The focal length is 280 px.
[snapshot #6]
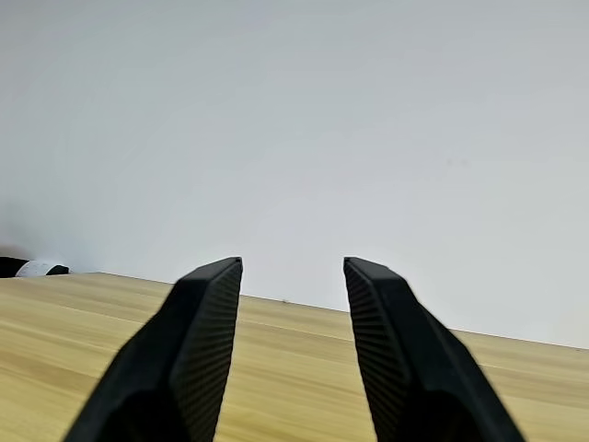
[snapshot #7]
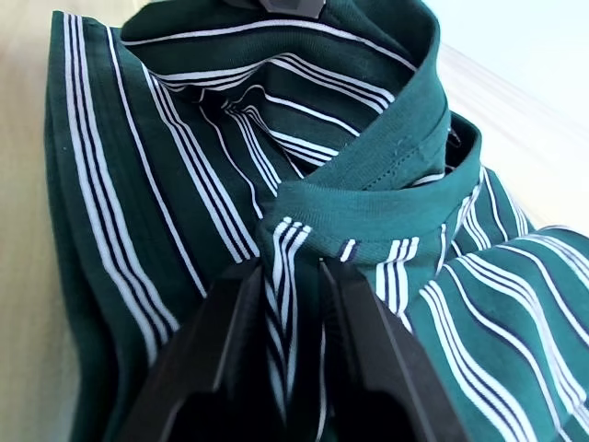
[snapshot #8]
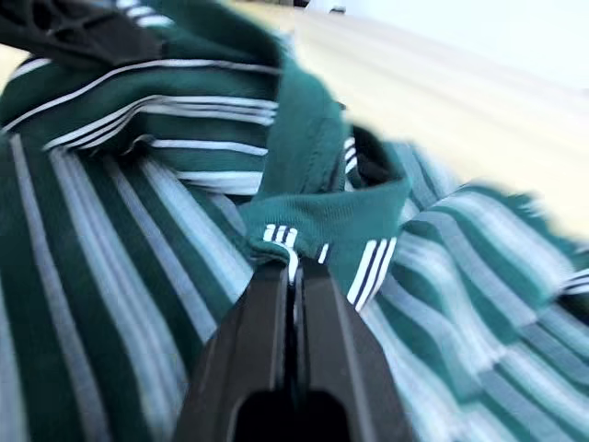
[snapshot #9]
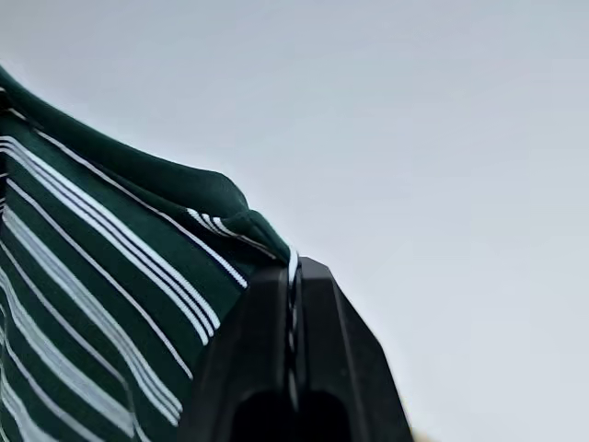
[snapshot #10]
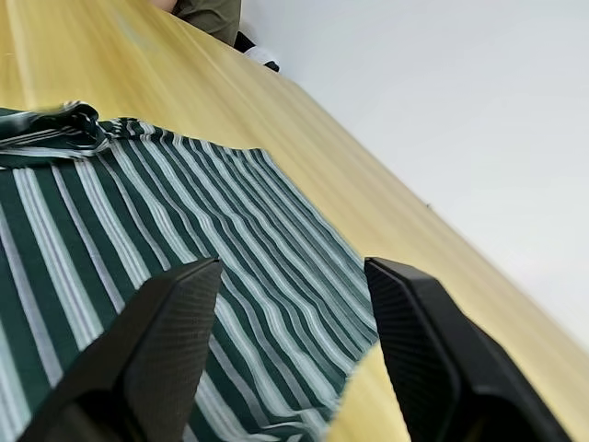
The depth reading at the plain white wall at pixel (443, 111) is 673 millimeters.
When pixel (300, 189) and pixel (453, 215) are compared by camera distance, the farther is pixel (453, 215).
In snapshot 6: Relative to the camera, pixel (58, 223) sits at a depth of 891 millimeters.
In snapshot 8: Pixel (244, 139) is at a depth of 139 millimeters.
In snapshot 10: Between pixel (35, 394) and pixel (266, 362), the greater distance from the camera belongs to pixel (266, 362).
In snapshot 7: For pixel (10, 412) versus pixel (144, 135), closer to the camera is pixel (10, 412).
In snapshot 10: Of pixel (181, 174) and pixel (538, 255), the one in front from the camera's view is pixel (181, 174).
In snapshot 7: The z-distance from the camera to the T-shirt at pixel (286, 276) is 86 millimeters.
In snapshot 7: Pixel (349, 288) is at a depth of 76 millimeters.
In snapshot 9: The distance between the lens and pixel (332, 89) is 407 millimeters.
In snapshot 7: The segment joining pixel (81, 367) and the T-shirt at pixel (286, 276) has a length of 65 millimeters.
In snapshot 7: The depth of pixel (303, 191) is 94 millimeters.
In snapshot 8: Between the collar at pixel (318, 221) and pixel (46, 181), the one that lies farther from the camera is pixel (46, 181).
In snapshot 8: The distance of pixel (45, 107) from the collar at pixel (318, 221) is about 135 millimeters.
